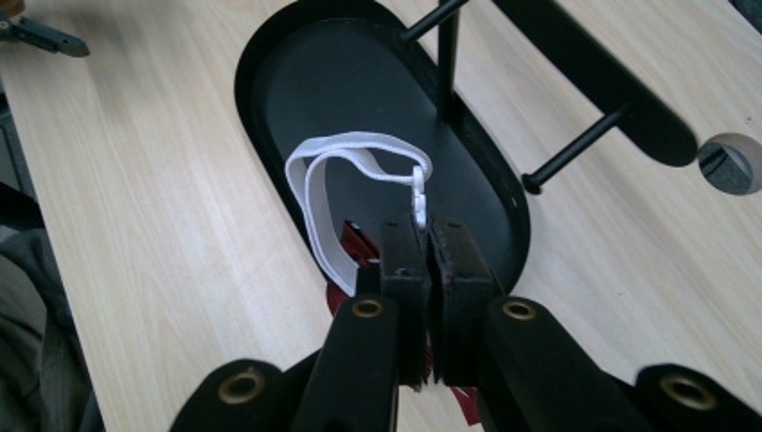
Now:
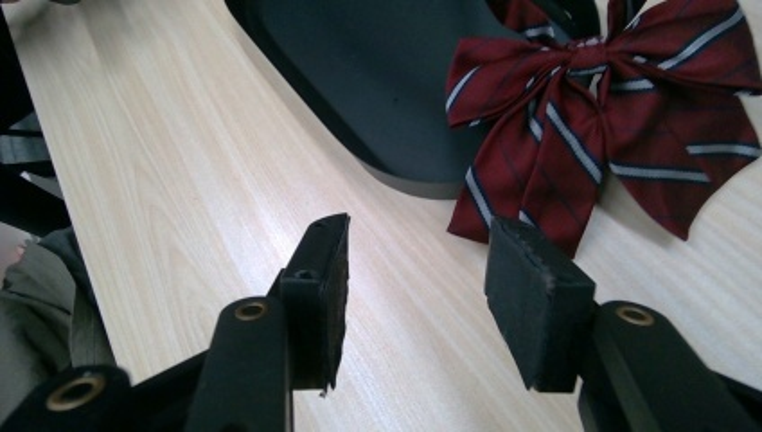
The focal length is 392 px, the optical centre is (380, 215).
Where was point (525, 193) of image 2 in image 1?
hidden
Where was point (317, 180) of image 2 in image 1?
[299, 288]
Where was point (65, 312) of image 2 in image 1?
[31, 332]
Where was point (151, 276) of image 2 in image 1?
[140, 341]
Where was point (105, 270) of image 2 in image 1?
[93, 326]
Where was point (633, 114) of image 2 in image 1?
hidden
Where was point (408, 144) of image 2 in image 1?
hidden
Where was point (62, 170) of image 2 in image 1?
[49, 214]
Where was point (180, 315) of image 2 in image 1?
[166, 382]
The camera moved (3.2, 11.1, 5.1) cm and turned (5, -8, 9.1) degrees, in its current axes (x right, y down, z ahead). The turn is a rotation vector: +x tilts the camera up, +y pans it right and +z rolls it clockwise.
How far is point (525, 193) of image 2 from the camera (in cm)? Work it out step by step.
Match in image 1: hidden, so can't triangulate
Estimated depth ≈ 18.4 cm
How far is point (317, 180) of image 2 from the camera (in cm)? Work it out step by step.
Match in image 1: (299, 288)
Lens distortion: small
Corrected for the turn = (299, 288) rotated by (-5, 8, -9.1) degrees = (369, 330)
Shift in y = 330 - 180 = 150 px
Pixels from centre = 330 - 215 = 115 px
Depth = (focal length * move down - pixels from centre * move ahead) / shift = (392 * 11.1 - 115 * 5.1) / 150 = (4351.2 - 586.5) / 150 = 3764.7 / 150 = 25.1 cm
